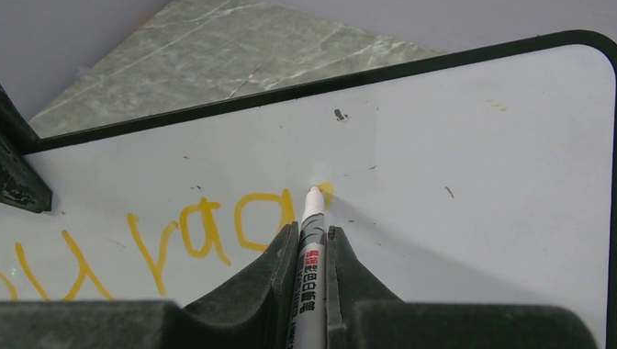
How much further away from here is the spot at pixel (297,197) than the white marker at (306,280)? No need to be exact. Use a full sentence. Subtracting the depth of the white marker at (306,280) from that of the spot at pixel (297,197) gives 0.08 metres.
Camera distance of the spot at pixel (211,100)? No need to be exact. Use a full sentence. The spot at pixel (211,100) sits 0.57 metres from the camera.
Of the two, the spot at pixel (122,210) and the spot at pixel (264,107), which is closest to the camera? Use a full sentence. When the spot at pixel (122,210) and the spot at pixel (264,107) are compared by distance to the camera, the closer is the spot at pixel (264,107).
How do the spot at pixel (552,110) and the spot at pixel (608,13) compare, which is closer to the camera? Use a full sentence. For the spot at pixel (552,110) versus the spot at pixel (608,13), closer to the camera is the spot at pixel (552,110).
How far is the spot at pixel (616,250) from where the picture was taken? No need to be exact. Use a full sentence. The spot at pixel (616,250) has a depth from the camera of 0.17 metres.
